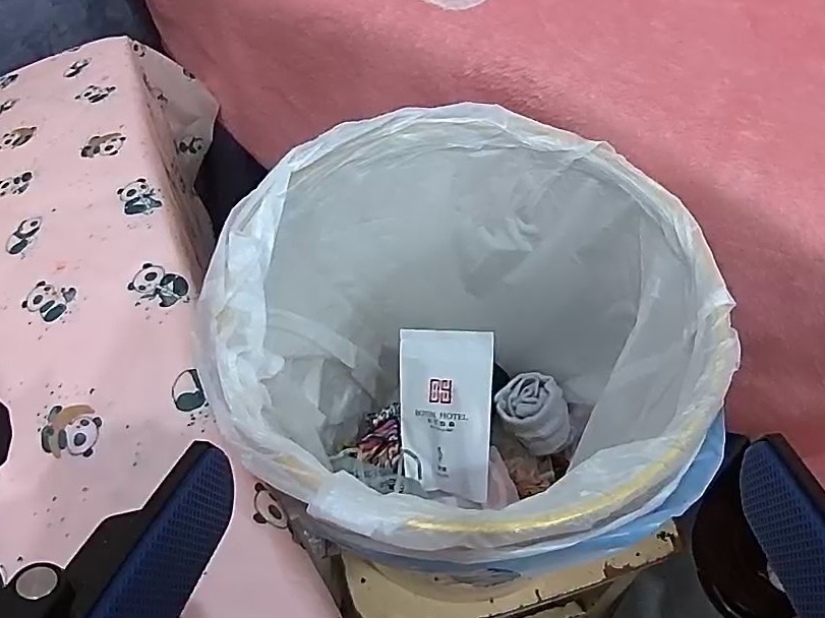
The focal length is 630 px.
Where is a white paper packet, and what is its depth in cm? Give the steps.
Location: (448, 414)
Edges: (400, 416), (492, 419)
Size in the image = sqrt((492 - 400)^2 + (419 - 416)^2) = 92 px
True size ≈ 6.2 cm
Distance = focal length * true size / size in the image = 630 * 6.2 / 92 = 42.5 cm
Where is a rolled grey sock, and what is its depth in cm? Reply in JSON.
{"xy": [534, 409], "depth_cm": 44.7}
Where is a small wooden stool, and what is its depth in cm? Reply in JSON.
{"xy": [507, 597], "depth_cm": 42.9}
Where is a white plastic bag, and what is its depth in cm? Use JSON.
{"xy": [283, 241], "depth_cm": 32.1}
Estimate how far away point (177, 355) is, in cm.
27.1
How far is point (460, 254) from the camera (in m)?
0.438
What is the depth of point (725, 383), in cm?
25.5
